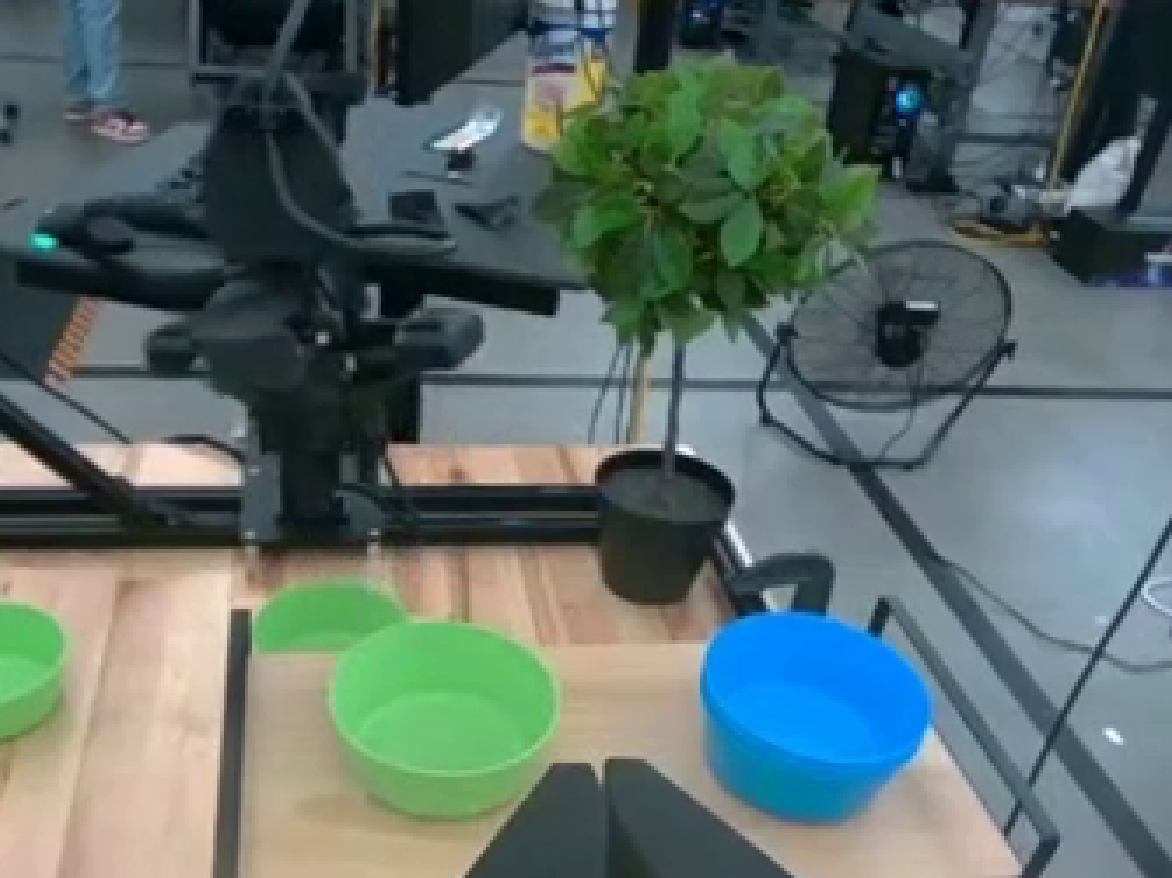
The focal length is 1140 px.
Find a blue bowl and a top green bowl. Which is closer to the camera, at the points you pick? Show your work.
Blue bowl: at (809, 690), depth ~ 63.1 cm
Top green bowl: at (320, 613), depth ~ 89.5 cm
Compare the depths: 63.1 < 89.5
Closer to the camera: blue bowl
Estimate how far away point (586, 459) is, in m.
1.117
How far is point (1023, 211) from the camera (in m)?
4.415
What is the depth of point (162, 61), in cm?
471.1
